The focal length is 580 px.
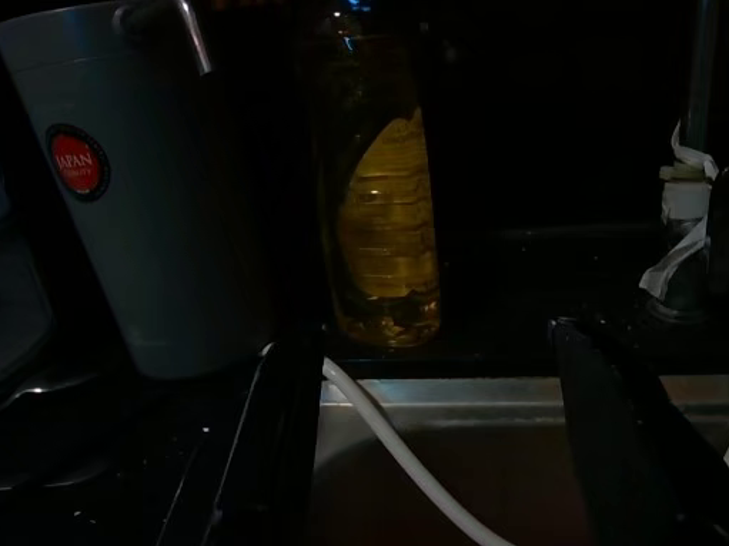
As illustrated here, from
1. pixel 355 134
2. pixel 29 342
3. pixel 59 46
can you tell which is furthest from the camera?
pixel 29 342

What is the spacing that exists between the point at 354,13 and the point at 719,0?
0.685 ft

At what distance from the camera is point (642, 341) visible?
0.372 metres

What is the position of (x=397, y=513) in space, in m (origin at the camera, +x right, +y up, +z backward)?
(0.021, -0.151, -0.362)

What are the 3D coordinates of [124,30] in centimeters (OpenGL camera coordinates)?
(-13.1, 13.3, -31.3)

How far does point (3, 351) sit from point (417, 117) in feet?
1.144

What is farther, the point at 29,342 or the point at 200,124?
the point at 29,342

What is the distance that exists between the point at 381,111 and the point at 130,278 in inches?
7.72

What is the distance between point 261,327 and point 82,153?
0.161 m

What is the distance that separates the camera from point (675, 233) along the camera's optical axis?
1.129 ft

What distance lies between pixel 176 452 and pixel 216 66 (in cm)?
22.0

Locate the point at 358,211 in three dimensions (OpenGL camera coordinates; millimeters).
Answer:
(-3, 44, -399)

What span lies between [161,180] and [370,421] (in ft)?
0.653

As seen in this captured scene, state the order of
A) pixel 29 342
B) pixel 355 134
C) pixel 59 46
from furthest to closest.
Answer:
pixel 29 342 > pixel 355 134 > pixel 59 46

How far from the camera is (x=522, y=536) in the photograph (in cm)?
37.3

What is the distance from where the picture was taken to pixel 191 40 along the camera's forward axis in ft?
0.803

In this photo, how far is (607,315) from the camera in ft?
1.309

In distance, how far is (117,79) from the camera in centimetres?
32.4

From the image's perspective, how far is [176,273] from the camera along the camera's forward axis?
37.5 cm

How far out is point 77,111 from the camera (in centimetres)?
33.3

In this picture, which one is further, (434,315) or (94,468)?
(434,315)

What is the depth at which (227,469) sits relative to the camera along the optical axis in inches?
2.77

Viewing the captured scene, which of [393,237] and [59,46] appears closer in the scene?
[59,46]
